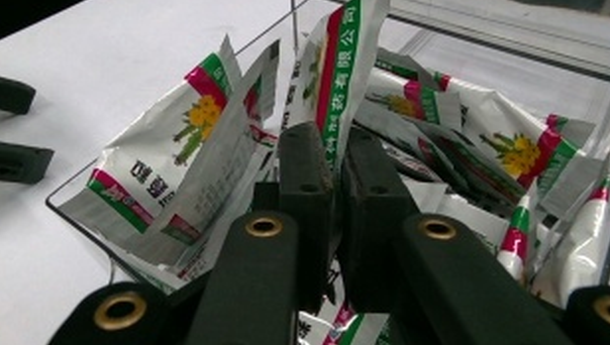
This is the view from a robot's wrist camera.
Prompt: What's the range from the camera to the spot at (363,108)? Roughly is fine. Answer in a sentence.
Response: The range from the camera to the spot at (363,108) is 18 cm.

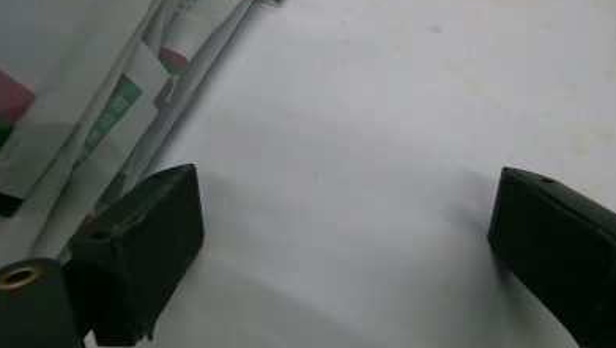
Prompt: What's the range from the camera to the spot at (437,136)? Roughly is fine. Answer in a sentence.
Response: The range from the camera to the spot at (437,136) is 11 cm.

